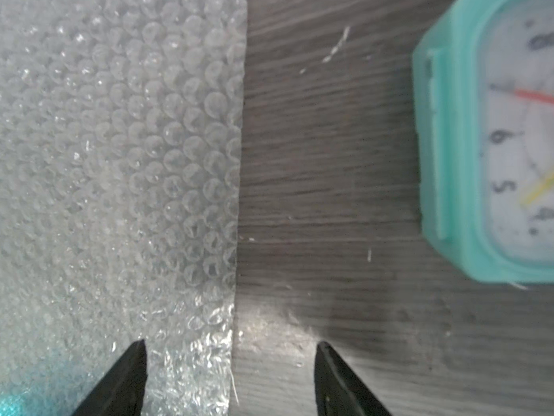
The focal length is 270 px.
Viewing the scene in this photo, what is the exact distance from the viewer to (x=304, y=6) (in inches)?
3.55

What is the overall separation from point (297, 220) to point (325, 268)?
0.020 metres

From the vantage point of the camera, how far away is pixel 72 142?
10.9 centimetres

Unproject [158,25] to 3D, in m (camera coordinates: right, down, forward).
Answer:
(-0.045, -0.065, 0.094)

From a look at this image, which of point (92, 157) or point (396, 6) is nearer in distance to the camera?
point (396, 6)

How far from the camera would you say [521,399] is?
10.0cm

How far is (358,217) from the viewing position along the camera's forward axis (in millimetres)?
100

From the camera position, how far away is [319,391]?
0.093 m

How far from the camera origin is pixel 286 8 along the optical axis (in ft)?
0.298

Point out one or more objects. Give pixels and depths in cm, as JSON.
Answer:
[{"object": "teal alarm clock", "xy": [526, 127], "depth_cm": 6.7}]

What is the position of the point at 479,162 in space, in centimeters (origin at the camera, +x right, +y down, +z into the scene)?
(4.4, -1.0, 6.7)

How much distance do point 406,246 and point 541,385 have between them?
0.180 feet

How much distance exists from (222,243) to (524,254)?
90mm

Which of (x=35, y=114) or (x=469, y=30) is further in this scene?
(x=35, y=114)

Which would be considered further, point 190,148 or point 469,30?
point 190,148

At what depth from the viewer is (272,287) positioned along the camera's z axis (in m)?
0.111

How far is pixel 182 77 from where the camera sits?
0.320 ft

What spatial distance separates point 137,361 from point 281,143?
8.4 centimetres
